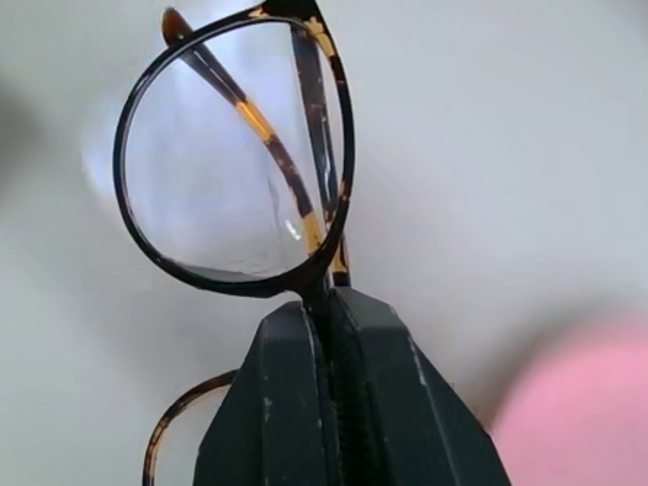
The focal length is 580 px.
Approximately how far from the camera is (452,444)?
65 millimetres

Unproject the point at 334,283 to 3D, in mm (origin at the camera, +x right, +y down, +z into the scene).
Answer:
(2, 9, 122)

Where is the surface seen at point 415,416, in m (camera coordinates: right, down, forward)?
(0.010, 0.020, 0.065)

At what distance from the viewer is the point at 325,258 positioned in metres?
0.105

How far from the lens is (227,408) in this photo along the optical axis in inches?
2.72

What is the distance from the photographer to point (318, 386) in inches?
2.75

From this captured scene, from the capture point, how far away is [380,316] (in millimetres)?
82

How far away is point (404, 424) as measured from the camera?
6.4cm

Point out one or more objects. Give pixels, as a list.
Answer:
- thin dark-framed glasses (235, 165)

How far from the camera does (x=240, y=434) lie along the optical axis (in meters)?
0.065

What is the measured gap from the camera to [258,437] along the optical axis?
6.4 cm
